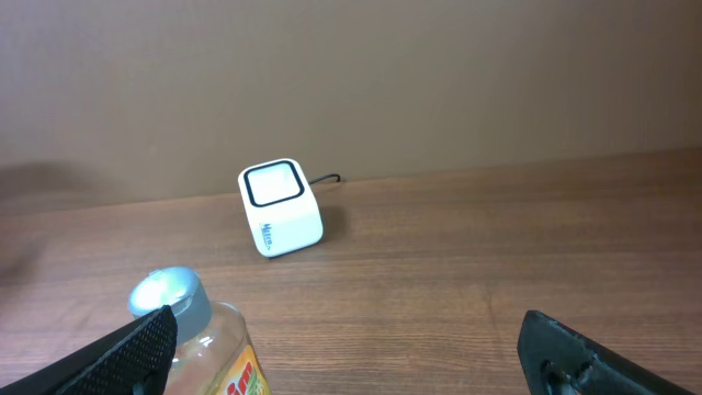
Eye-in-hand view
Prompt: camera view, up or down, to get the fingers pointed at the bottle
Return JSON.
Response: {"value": "down"}

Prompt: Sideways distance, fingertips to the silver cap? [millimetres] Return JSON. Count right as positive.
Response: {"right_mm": -80}

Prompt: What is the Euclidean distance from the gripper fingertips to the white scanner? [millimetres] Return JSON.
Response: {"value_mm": 367}

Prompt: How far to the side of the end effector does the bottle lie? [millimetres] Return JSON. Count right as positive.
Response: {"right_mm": -63}

